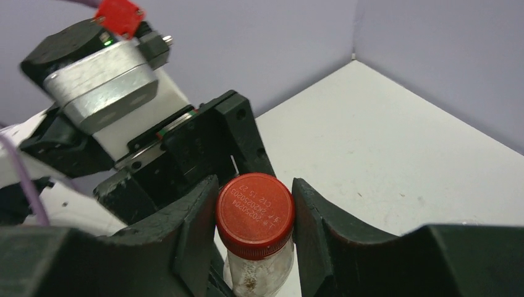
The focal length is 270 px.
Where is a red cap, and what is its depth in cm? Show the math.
Pixel: (255, 204)
Opposite edges: (255, 173), (255, 260)
Apparent span = 260 − 173 = 87 px
Real span ≈ 4.2 cm
Depth = focal length × real span / apparent span = 270 × 4.2 / 87 = 13.0 cm
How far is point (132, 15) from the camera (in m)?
0.131
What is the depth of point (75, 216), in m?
0.426
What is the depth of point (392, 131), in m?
0.723
